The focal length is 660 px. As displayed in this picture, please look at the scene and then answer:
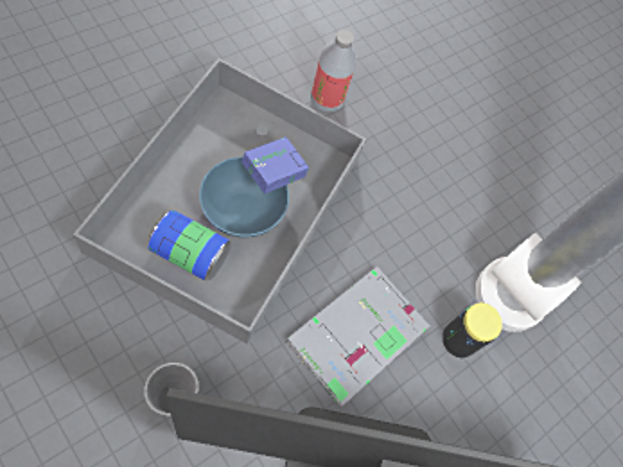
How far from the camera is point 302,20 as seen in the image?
1.34 metres

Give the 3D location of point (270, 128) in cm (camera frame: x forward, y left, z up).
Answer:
(122.9, 7.5, 19.6)

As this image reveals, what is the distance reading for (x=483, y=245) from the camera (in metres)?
1.20

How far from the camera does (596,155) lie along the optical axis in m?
1.32

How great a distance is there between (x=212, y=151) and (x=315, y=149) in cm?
18.4

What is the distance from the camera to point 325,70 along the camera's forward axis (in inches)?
45.76

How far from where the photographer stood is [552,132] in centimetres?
132.8

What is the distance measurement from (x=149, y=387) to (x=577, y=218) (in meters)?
0.65

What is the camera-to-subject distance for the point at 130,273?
3.464 feet

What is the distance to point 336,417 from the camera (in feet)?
3.40

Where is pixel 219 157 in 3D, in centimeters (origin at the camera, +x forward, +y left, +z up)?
(119.1, 16.1, 13.7)

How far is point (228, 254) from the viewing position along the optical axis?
1.12m

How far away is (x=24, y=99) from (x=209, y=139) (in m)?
0.32
